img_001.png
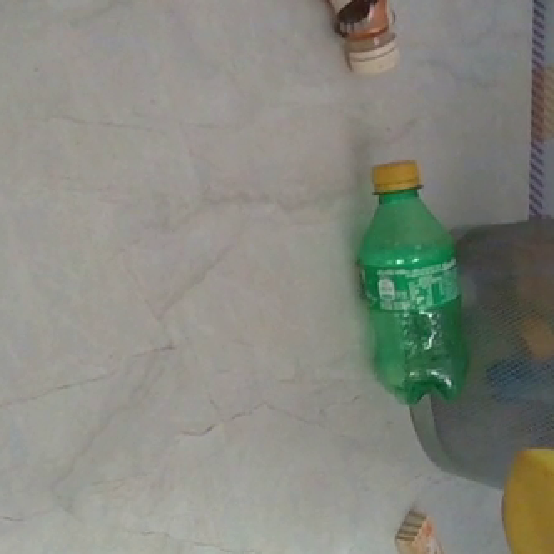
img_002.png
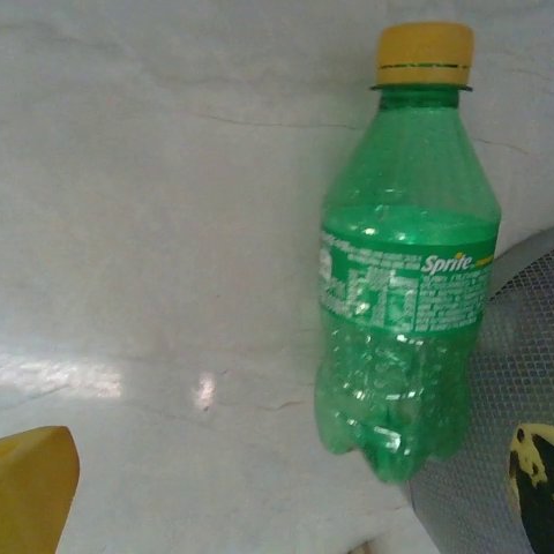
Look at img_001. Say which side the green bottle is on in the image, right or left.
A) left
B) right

B

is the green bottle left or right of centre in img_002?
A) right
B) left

A

